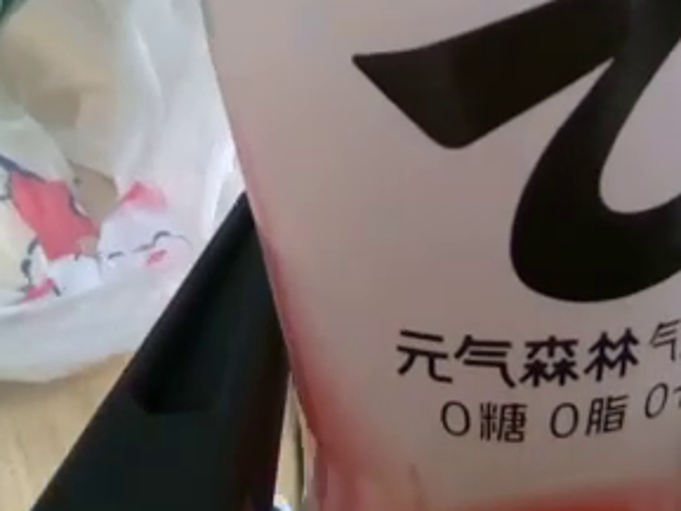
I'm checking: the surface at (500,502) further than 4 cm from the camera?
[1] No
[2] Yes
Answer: 2
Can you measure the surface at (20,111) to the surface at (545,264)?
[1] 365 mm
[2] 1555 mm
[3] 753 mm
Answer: 1
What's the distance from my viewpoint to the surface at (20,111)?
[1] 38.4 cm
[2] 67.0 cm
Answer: 1
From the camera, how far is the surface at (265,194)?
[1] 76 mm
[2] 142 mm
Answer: 1
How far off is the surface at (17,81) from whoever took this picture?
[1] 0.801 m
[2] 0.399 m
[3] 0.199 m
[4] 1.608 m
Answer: 2
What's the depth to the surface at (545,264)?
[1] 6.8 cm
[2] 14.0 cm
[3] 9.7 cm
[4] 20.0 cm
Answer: 1
